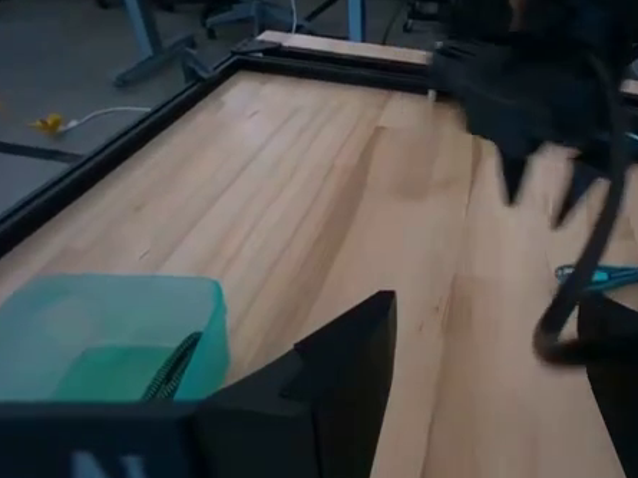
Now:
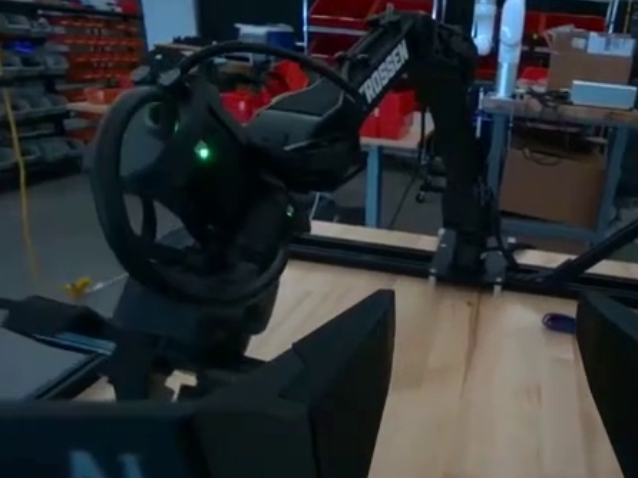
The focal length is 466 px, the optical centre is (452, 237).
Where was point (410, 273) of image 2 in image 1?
[407, 89]
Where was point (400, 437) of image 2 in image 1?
[408, 242]
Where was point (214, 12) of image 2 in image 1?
out of view
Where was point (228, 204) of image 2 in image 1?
moved
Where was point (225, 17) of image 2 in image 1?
out of view
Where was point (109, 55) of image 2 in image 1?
out of view
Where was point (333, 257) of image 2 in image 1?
[321, 71]
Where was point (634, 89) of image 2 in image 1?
out of view
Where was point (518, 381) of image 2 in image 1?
[525, 192]
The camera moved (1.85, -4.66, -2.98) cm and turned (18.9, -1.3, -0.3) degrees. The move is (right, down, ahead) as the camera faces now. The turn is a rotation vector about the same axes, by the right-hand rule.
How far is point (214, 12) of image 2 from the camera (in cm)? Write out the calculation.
Match in image 1: out of view, so can't triangulate
Estimated depth ~ 454.7 cm
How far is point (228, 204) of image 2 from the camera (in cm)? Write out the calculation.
Match in image 1: it moved, so can't triangulate
Estimated depth ~ 29.1 cm
